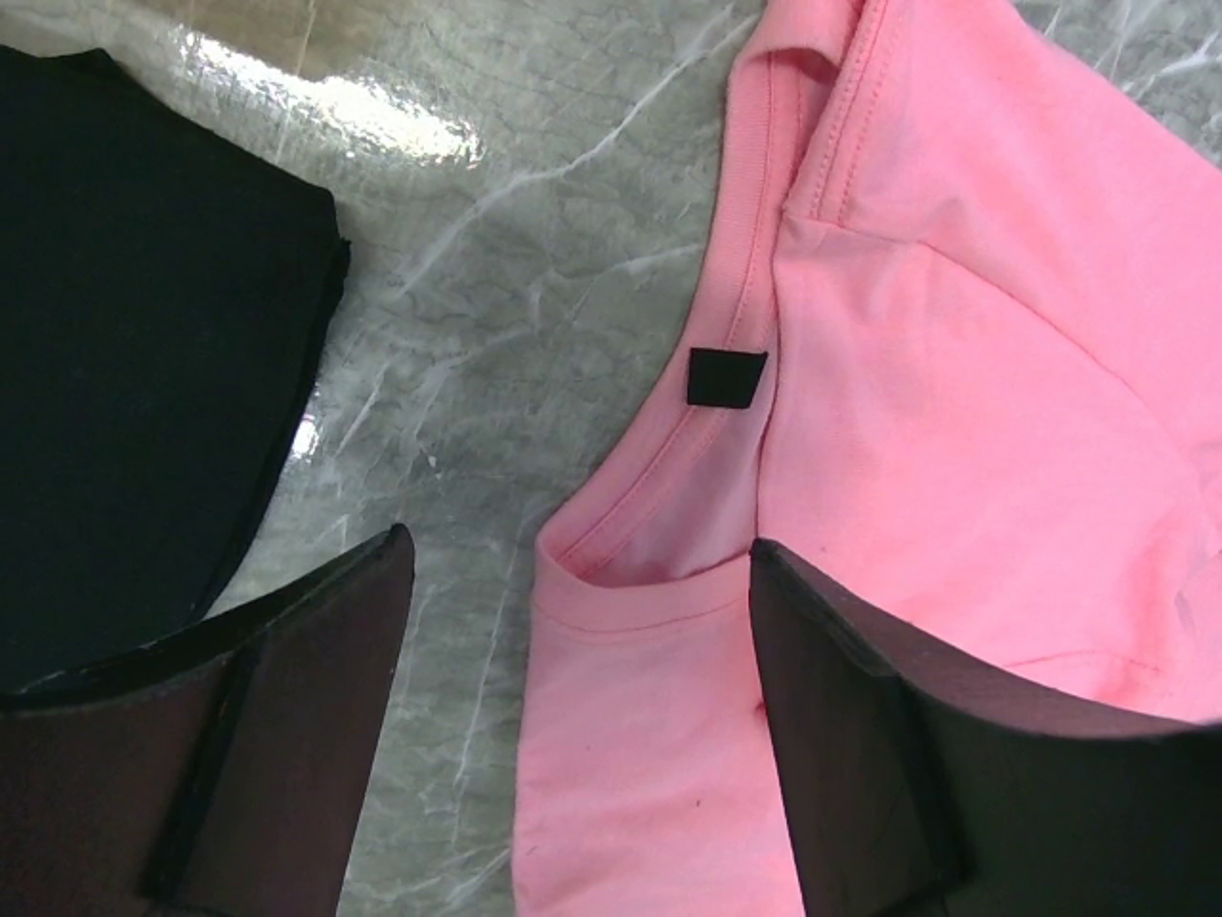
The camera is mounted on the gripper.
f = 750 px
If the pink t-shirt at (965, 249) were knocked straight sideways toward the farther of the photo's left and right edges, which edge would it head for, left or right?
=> left
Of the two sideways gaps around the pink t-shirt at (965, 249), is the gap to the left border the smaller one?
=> no
